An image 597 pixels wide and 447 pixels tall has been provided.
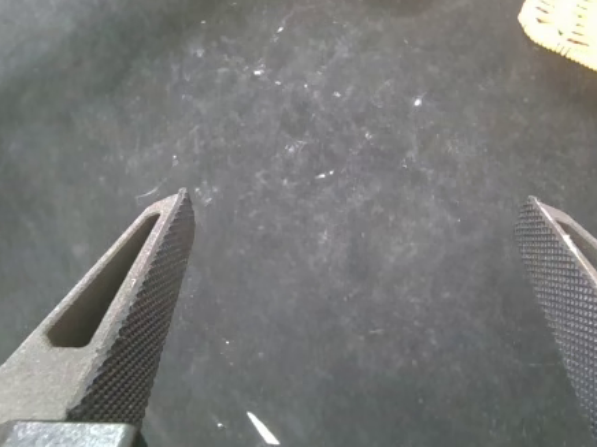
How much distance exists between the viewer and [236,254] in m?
0.273

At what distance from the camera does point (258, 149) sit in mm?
296

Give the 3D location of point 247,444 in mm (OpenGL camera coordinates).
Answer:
(-27, -116, -231)

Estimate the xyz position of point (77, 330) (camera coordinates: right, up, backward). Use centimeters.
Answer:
(-4.5, -2.2, -9.3)

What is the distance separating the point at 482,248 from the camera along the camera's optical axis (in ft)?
0.752

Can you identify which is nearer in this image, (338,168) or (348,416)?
(348,416)

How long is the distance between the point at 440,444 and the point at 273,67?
0.258 meters

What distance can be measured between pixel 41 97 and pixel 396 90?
29.6cm

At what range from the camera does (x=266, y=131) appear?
0.982 ft

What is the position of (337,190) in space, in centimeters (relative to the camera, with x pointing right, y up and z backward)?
(2.4, 2.0, -26.8)

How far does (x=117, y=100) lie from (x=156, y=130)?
0.054 meters

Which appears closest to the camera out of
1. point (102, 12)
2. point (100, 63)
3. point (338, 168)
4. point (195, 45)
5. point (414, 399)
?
point (414, 399)

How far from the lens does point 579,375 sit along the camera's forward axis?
97mm

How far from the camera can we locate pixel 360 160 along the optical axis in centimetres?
27.0

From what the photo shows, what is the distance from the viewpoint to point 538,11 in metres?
0.249

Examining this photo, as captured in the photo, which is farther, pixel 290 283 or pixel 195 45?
pixel 195 45

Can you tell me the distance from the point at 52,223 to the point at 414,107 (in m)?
0.264

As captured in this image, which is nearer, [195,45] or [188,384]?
[188,384]

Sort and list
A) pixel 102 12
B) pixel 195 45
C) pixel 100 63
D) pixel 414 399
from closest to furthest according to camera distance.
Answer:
pixel 414 399 → pixel 195 45 → pixel 100 63 → pixel 102 12

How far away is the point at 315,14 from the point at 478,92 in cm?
13.5

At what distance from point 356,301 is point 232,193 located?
109mm

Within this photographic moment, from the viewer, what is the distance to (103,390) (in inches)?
3.20

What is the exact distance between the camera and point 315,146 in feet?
0.930
